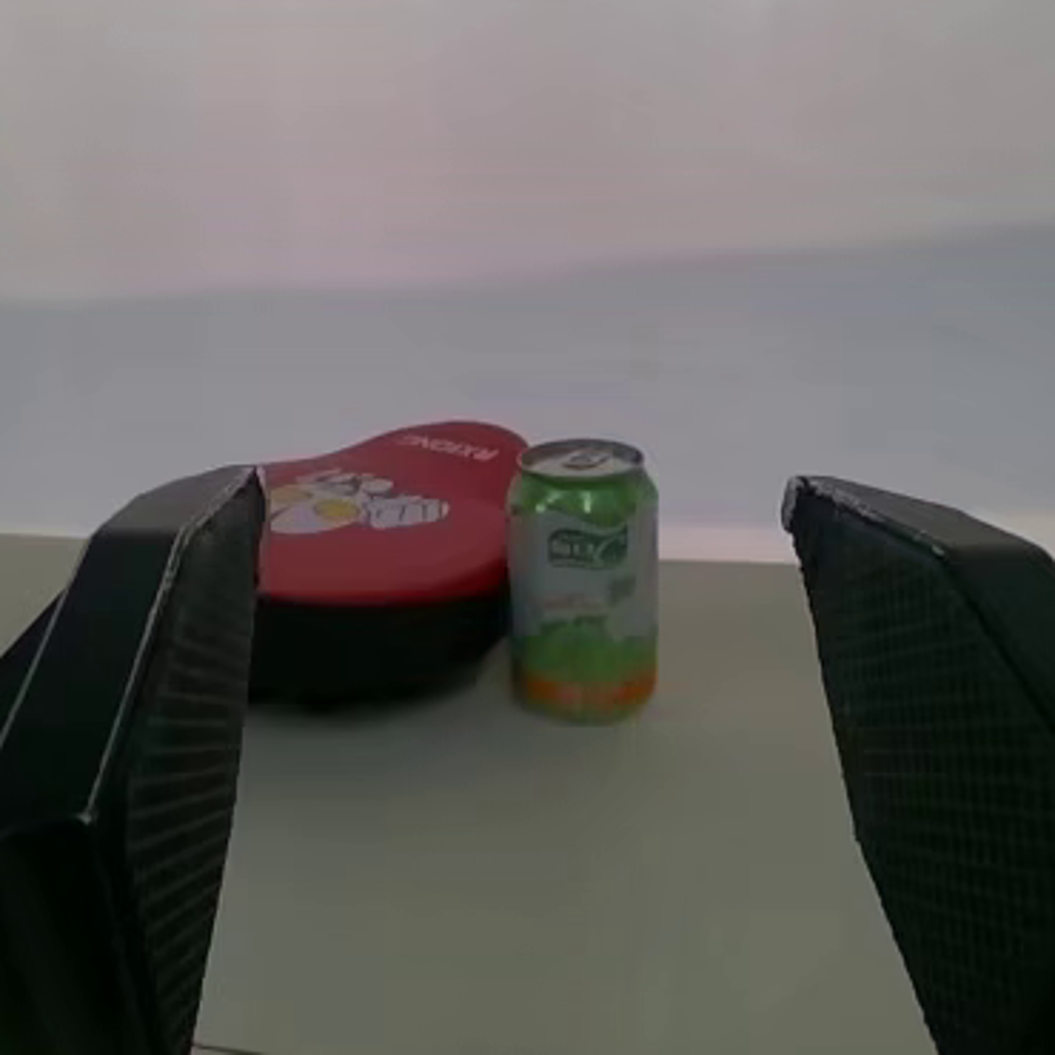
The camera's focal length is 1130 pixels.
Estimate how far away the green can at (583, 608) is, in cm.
48.2
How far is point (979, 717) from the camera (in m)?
0.07
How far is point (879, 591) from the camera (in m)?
0.09
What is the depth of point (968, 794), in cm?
7.2
